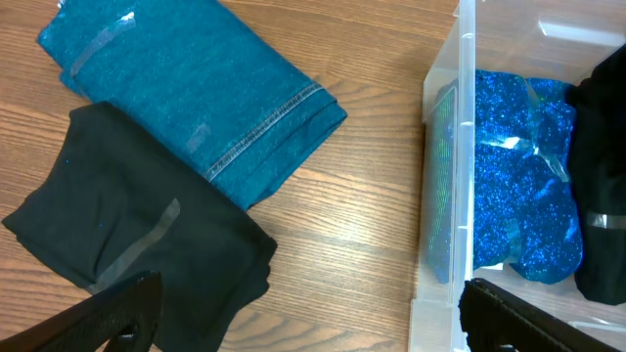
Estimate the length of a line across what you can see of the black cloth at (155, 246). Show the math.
Real size ~ 22.5 cm
Endpoints: (55, 165), (236, 312)
Apparent size = sqrt((236 - 55)**2 + (312 - 165)**2) = 233 px
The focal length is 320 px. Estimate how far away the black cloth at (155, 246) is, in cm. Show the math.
Depth = focal length * real size / apparent size = 320 * 22.5 / 233 = 30.9 cm
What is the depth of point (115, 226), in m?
0.298
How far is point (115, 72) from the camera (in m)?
0.322
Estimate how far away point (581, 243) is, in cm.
30.8
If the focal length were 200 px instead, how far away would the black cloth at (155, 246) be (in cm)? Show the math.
Depth = focal length * real size / apparent size = 200 * 22.5 / 233 = 19.3 cm
